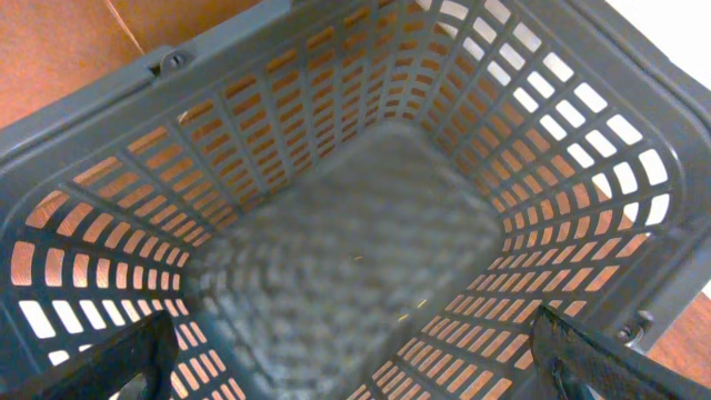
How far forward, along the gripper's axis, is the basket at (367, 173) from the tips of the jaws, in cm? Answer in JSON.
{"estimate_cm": 37}

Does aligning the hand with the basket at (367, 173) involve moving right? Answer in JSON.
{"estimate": true}

